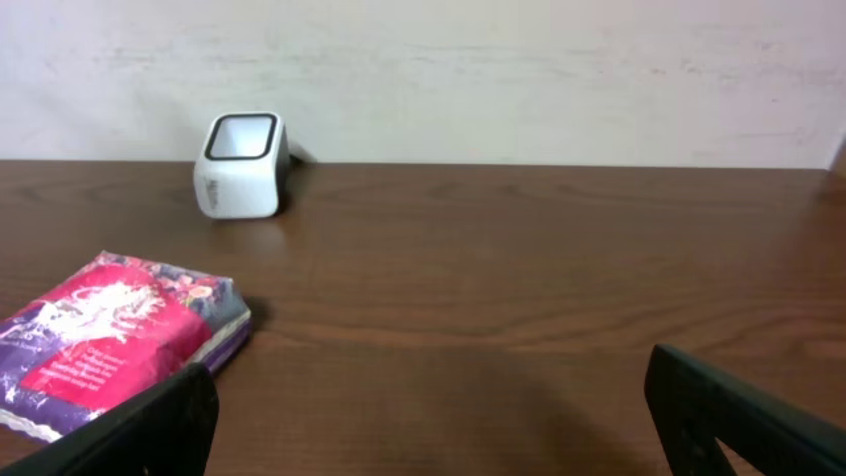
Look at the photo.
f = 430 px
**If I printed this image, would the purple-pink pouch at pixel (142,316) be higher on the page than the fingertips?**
yes

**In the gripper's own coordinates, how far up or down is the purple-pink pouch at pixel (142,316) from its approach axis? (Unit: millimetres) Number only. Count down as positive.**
+82

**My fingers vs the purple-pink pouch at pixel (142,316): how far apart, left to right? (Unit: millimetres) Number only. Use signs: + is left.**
+171

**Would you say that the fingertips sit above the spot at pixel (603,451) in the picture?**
yes

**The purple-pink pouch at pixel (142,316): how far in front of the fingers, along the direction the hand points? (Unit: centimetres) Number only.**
14.4

